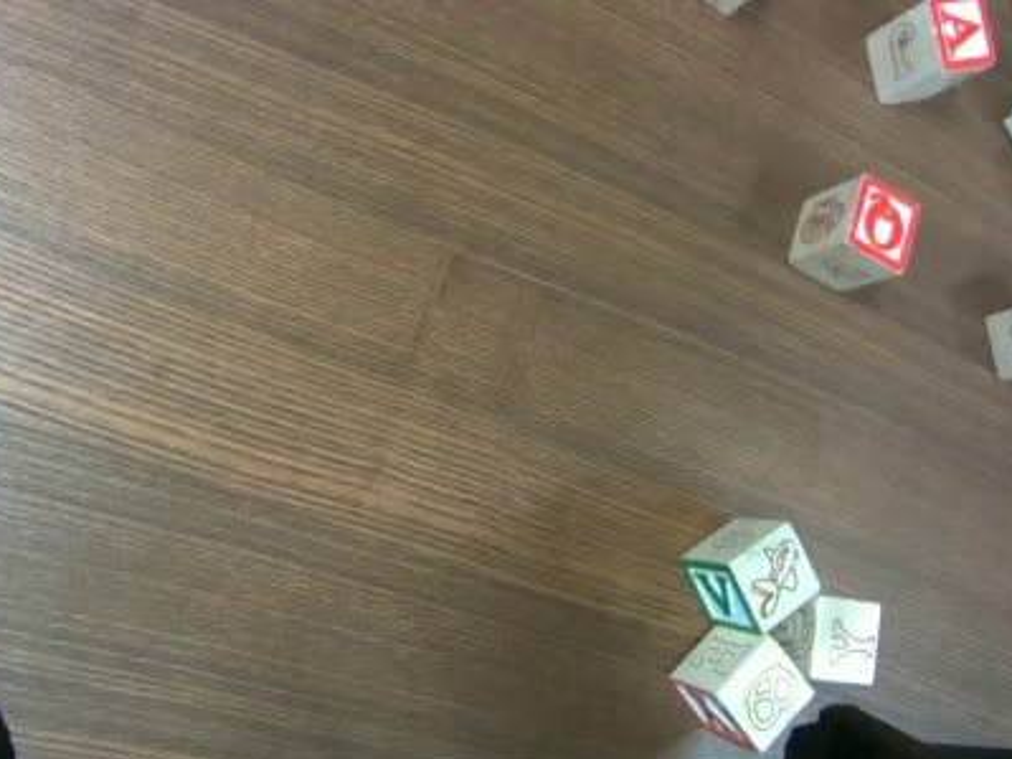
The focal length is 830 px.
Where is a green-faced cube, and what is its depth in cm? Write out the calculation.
Pixel: (749, 569)
Edge pixels: (703, 608), (800, 543)
Span in the image = √((800 − 703)² + (608 − 543)²) = 117 px
Real span ≈ 4.1 cm
Depth = focal length × real span ÷ span in the image = 830 × 4.1 ÷ 117 = 29.1 cm
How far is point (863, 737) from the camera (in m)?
0.086
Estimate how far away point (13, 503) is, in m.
0.241
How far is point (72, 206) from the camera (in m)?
0.249
